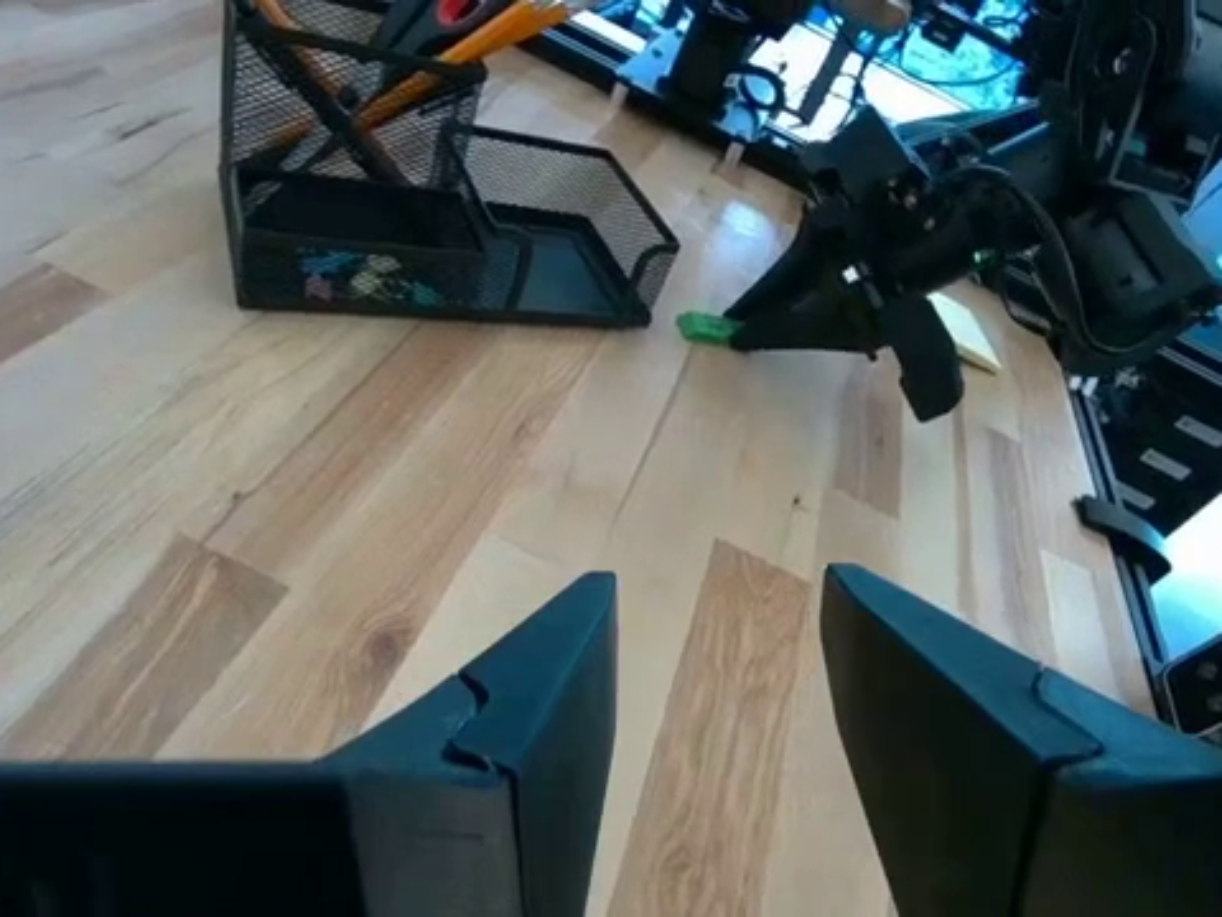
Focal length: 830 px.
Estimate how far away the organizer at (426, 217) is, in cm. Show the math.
Real size ≈ 21.6 cm
Edges: (222, 151), (623, 170)
Apparent size = √((623 - 222)² + (170 - 151)²) = 401 px
Depth = focal length × real size / apparent size = 830 × 21.6 / 401 = 44.7 cm
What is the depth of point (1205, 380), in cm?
72.0
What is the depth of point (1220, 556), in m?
2.290
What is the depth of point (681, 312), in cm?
48.7
